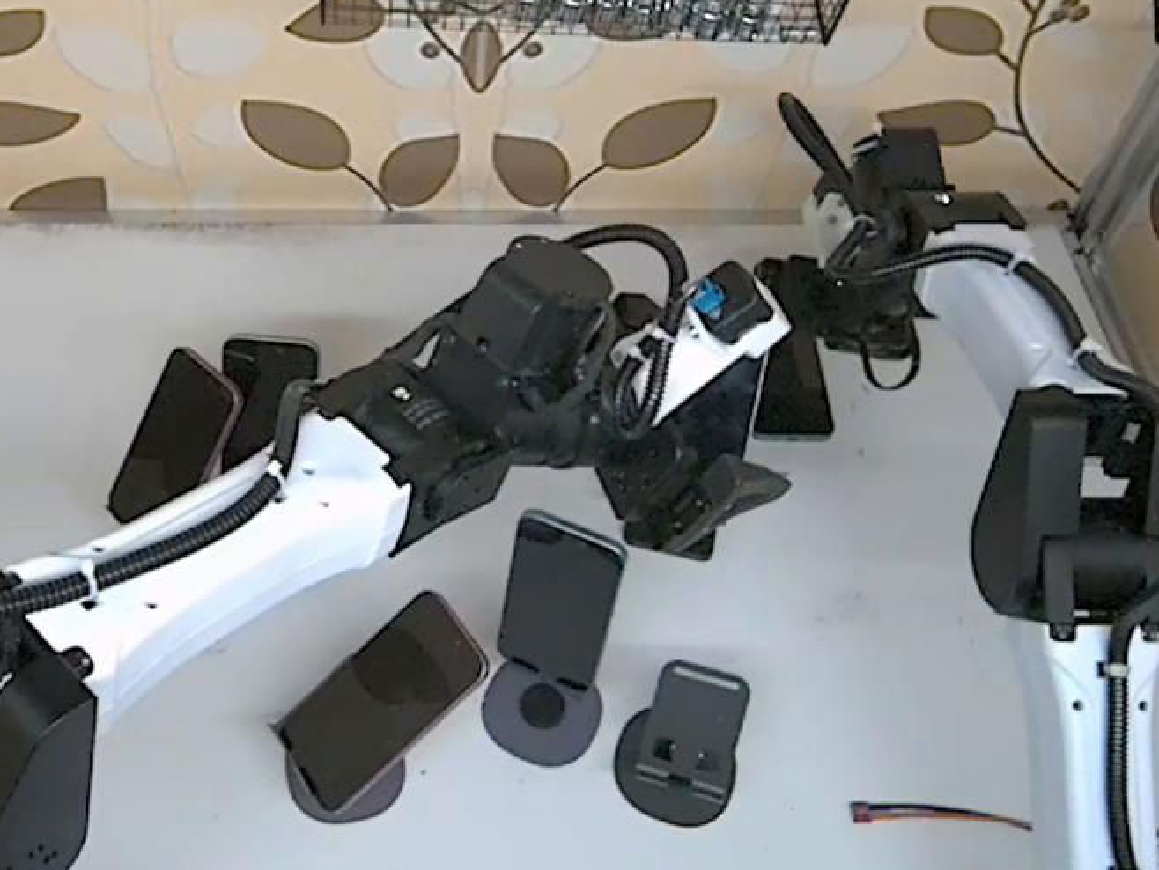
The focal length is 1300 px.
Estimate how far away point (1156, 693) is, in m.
0.678
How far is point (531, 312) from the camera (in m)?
0.610
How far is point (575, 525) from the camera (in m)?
0.795
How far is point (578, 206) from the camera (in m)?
1.269
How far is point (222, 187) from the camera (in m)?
1.250
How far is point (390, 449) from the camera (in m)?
0.594
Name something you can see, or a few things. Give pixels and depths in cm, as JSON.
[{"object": "green phone", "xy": [571, 578], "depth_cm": 79.4}, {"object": "black phone", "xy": [358, 719], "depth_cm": 85.4}, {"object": "round black stand", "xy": [654, 759], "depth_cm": 84.5}]
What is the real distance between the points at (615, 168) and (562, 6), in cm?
34.3
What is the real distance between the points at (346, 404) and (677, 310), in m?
0.178
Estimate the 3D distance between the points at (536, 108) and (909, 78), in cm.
32.6
